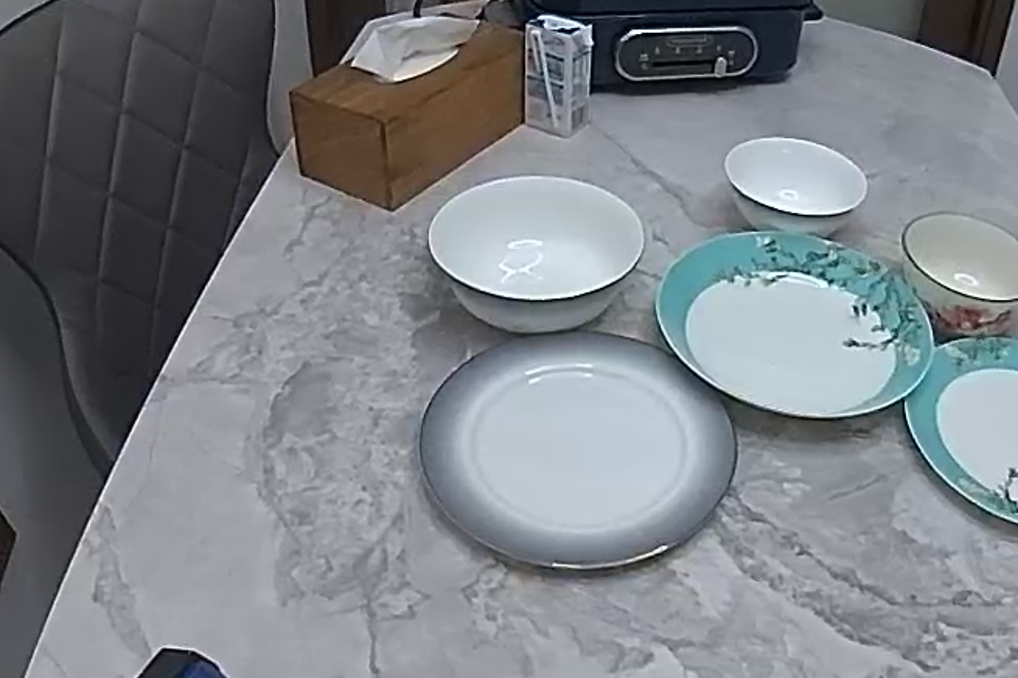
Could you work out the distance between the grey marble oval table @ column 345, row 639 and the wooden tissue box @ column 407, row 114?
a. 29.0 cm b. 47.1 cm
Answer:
b.
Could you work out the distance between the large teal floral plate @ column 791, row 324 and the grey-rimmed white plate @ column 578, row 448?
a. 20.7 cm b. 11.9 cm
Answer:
a.
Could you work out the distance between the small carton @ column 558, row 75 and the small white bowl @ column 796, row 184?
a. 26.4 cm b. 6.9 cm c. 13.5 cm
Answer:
a.
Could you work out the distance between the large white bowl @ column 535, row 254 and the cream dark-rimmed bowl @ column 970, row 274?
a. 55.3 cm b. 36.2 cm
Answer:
b.
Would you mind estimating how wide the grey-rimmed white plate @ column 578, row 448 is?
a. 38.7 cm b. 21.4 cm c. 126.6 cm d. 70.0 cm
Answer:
b.
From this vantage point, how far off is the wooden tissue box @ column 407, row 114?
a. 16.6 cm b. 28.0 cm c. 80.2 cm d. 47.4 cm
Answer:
c.
